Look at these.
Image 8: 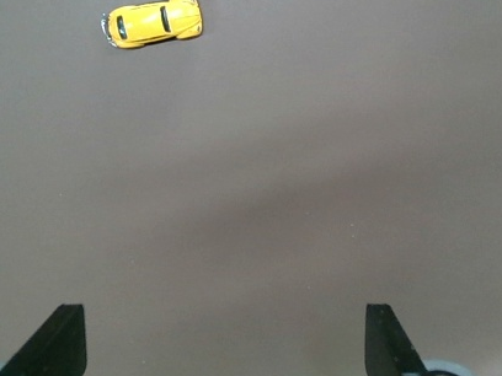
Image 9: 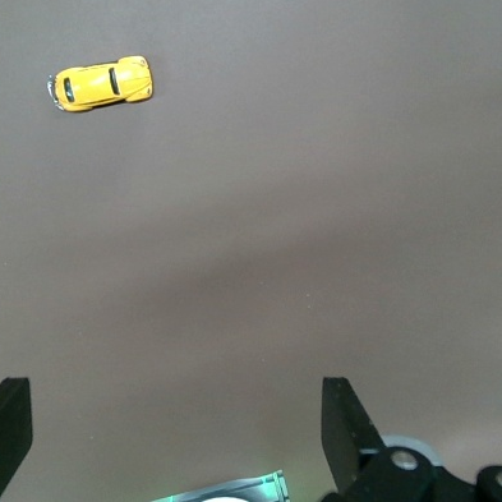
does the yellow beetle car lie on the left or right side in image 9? left
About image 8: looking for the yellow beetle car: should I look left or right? left
